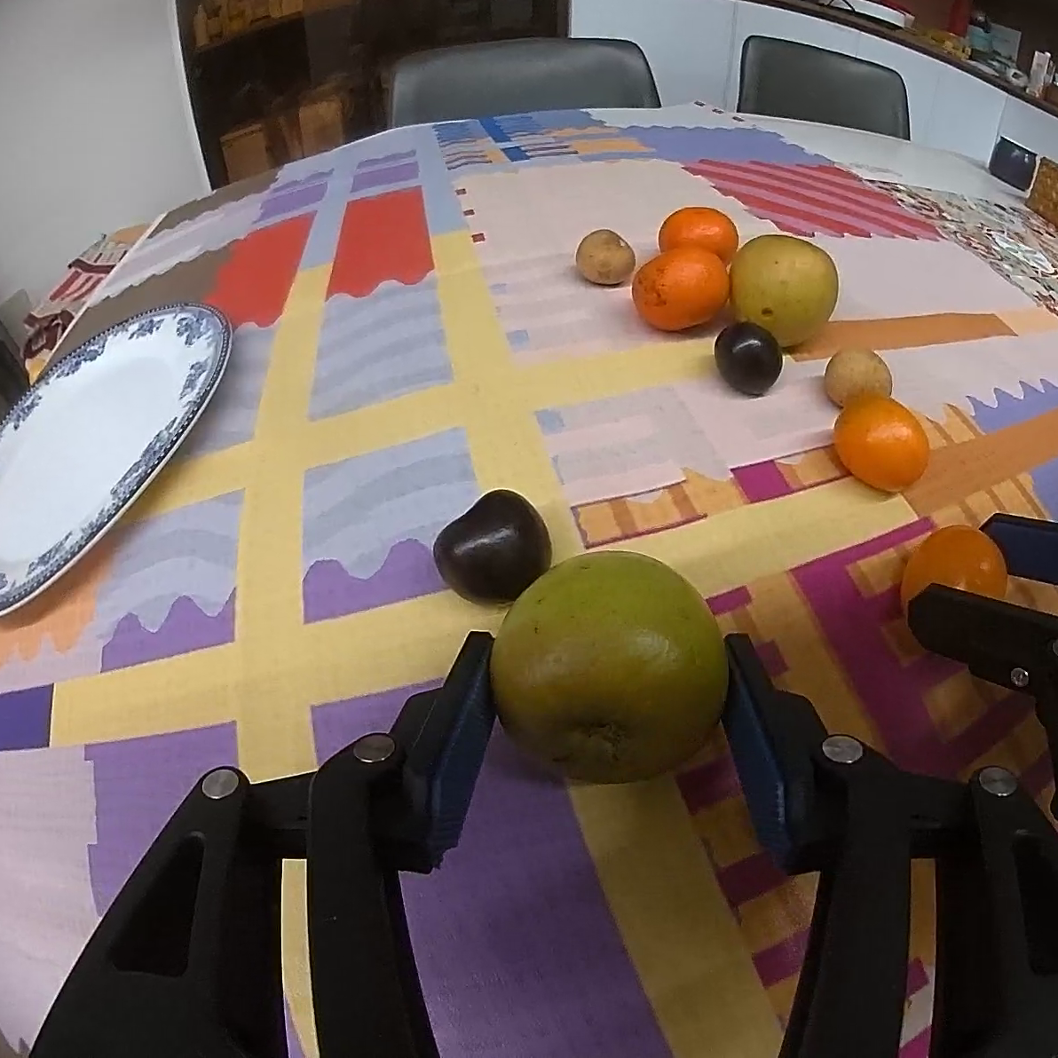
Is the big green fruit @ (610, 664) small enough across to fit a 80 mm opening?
yes

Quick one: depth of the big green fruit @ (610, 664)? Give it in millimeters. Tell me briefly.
The z-distance from the camera to the big green fruit @ (610, 664) is 90 mm.

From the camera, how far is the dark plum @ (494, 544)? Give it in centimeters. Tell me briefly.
In camera coordinates, the dark plum @ (494, 544) has a depth of 13.1 cm.

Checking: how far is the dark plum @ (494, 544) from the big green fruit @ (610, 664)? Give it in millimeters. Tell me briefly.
The distance from the dark plum @ (494, 544) to the big green fruit @ (610, 664) is 53 mm.

